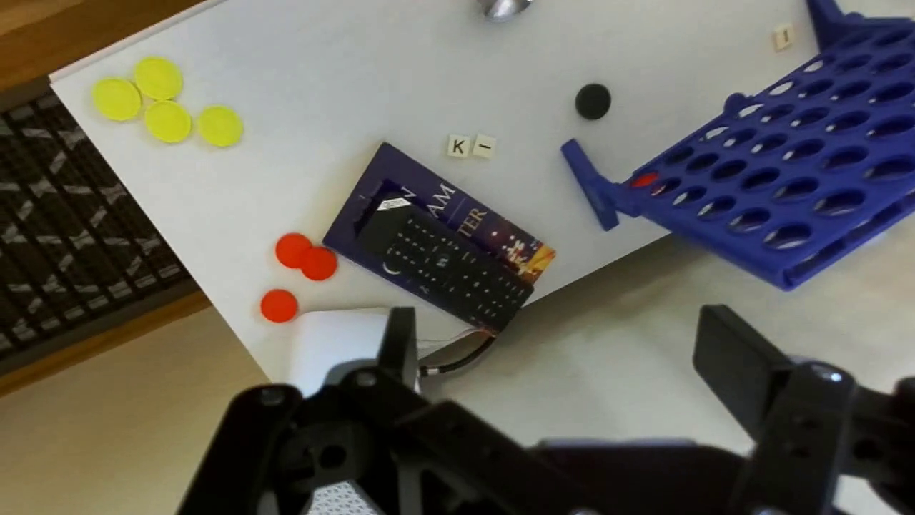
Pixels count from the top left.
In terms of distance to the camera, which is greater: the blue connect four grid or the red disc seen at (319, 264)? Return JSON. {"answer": "red disc"}
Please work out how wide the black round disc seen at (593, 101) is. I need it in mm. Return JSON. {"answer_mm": 34}
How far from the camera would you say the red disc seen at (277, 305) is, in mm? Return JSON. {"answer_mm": 483}
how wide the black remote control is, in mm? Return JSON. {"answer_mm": 59}
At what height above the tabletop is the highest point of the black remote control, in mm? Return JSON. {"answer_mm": 53}
